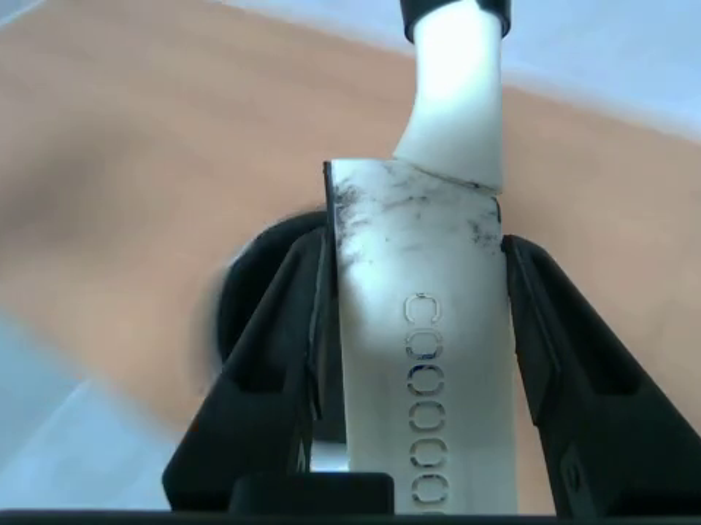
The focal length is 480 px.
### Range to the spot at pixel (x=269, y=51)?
Close to 0.762 m.

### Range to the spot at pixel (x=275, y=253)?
Close to 0.276 m.

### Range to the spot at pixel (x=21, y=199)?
Close to 0.641 m.

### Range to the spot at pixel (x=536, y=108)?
Close to 0.596 m.

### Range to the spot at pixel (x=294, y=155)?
Close to 0.611 m.

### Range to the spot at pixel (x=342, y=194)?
Close to 0.132 m.

